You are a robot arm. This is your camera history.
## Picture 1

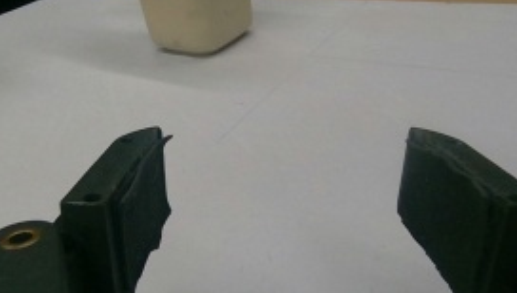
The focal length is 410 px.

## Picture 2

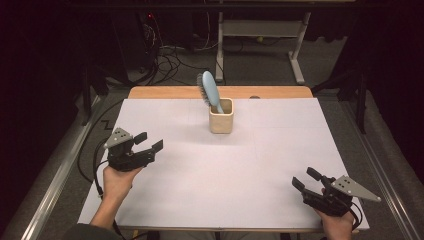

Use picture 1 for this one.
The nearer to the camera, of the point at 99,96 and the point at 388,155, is the point at 388,155.
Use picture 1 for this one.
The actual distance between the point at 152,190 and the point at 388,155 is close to 16 cm.
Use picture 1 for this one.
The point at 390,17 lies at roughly 39 cm from the camera.
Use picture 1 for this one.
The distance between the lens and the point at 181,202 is 21 cm.
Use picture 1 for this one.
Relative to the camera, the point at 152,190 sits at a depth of 9 cm.
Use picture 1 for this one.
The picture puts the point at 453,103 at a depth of 25 cm.
